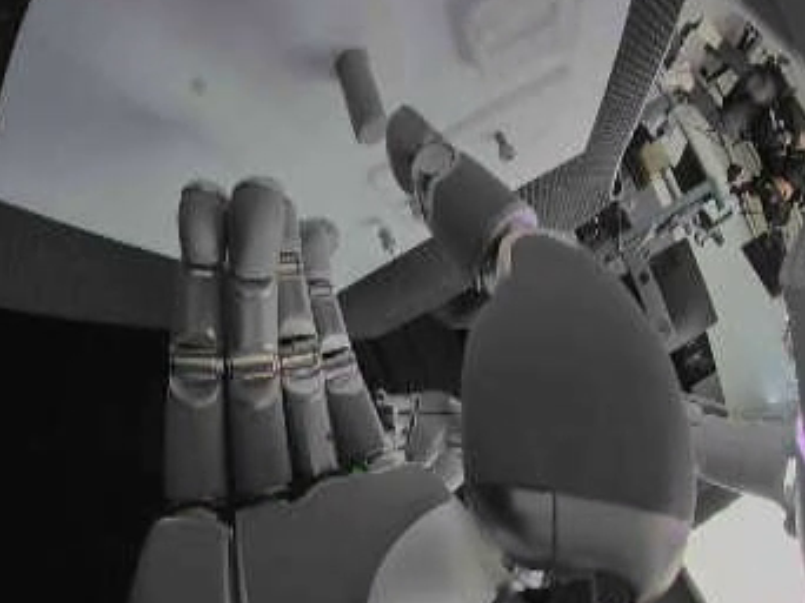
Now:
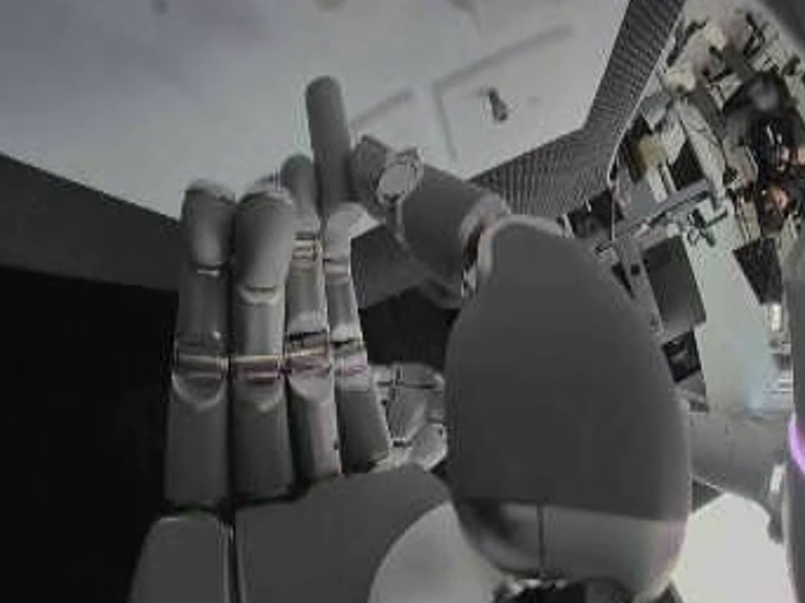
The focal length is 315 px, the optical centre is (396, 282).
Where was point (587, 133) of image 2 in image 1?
[588, 156]
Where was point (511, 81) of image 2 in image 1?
[516, 122]
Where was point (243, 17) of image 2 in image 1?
[269, 90]
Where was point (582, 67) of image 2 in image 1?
[581, 100]
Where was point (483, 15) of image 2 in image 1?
[488, 67]
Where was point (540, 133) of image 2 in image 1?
[544, 163]
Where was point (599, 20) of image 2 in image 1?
[595, 56]
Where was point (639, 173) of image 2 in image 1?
[643, 180]
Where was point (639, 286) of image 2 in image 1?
[648, 292]
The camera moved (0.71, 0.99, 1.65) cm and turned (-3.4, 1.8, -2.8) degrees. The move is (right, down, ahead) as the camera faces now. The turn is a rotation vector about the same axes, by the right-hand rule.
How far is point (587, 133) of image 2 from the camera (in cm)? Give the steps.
Same point in image 1: (588, 156)
Lens distortion: too large to triangulate
Depth ≈ 34.1 cm
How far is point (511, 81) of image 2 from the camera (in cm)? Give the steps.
Same point in image 1: (516, 122)
Lens distortion: too large to triangulate
Depth ≈ 21.7 cm
